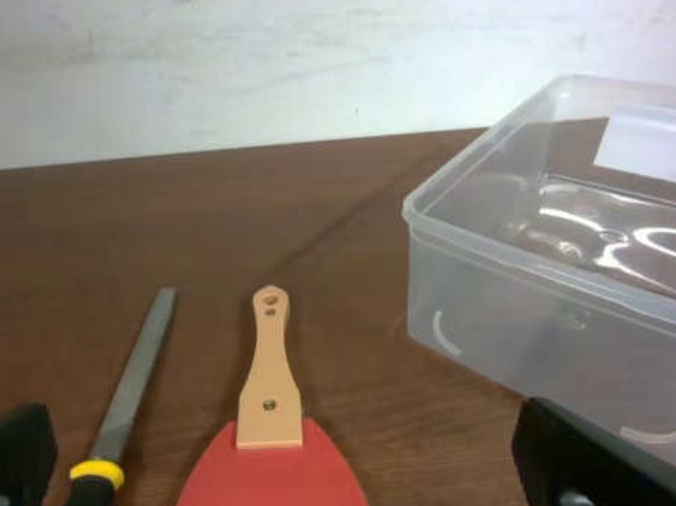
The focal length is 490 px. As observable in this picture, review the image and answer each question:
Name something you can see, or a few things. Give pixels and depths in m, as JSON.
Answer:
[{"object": "white wall", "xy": [107, 59], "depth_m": 0.510}, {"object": "yellow-black handle", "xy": [92, 491], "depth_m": 0.217}, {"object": "wooden handle", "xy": [272, 433], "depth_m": 0.246}]

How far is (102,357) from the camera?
0.306m

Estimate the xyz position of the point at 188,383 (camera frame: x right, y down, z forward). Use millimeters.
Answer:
(-92, 81, 291)

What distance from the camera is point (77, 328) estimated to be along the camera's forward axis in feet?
1.076

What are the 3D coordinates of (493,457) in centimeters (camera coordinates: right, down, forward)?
(7.9, 10.6, 25.9)

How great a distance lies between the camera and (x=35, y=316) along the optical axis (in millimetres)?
336

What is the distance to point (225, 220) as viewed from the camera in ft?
1.477

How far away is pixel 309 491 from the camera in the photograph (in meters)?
0.227

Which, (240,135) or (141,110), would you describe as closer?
(141,110)

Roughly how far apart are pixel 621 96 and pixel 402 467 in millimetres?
387

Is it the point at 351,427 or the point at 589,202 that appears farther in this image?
the point at 589,202

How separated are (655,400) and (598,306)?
59 millimetres

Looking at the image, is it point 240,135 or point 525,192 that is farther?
point 240,135

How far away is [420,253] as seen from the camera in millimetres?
275

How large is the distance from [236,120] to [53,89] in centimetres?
20.8

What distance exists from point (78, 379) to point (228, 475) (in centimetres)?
12.8

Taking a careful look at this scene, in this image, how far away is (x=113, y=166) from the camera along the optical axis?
0.551m

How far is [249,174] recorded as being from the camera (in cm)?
53.0
